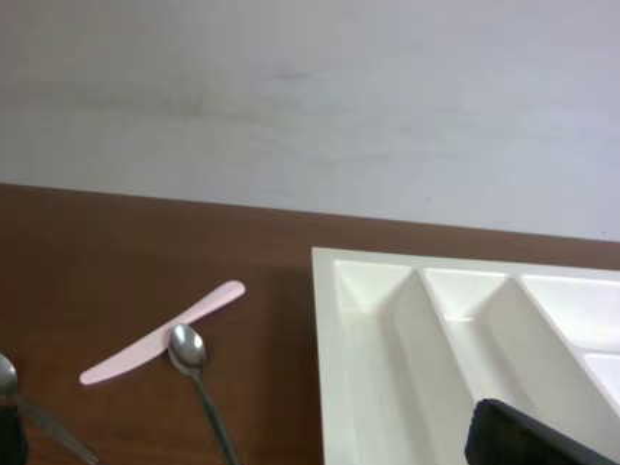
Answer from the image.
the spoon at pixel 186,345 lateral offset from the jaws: Left: 48 mm
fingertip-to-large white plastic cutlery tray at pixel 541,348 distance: 333 mm
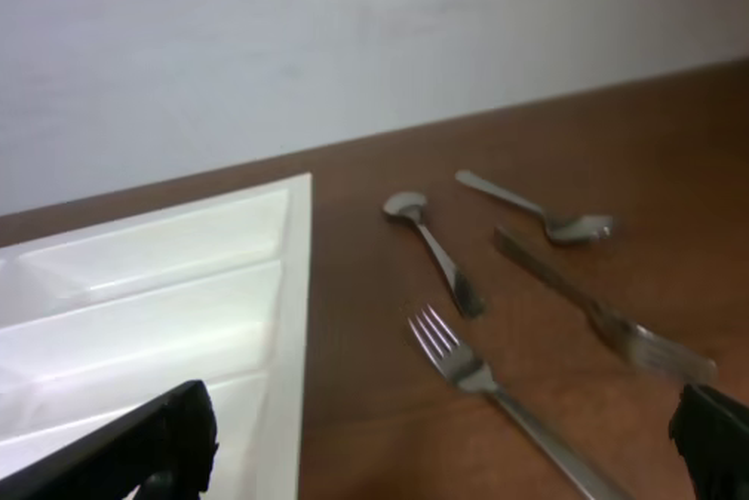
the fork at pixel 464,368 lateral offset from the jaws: Right: 13 mm
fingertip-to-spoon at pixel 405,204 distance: 364 mm
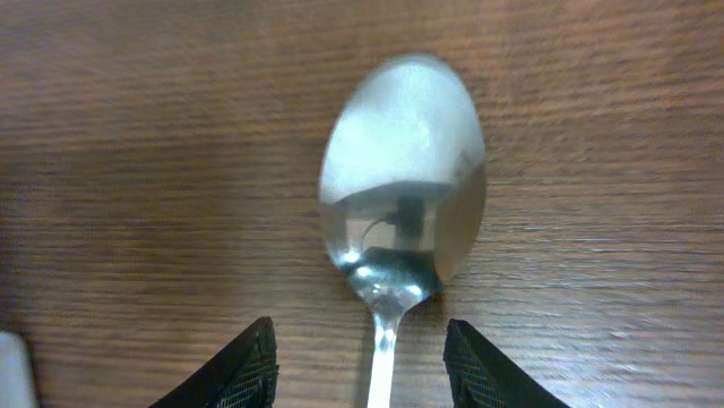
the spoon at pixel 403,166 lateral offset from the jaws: Right: 11 mm
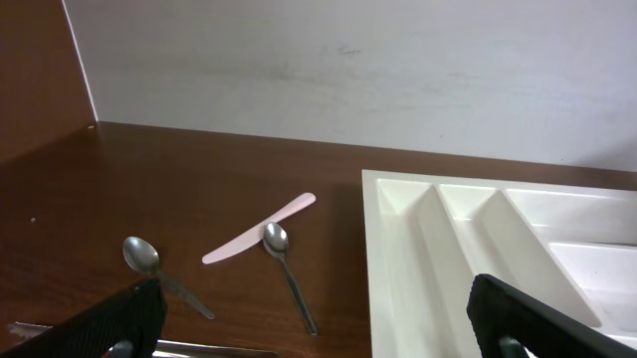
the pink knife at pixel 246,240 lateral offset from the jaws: Left: 84 mm
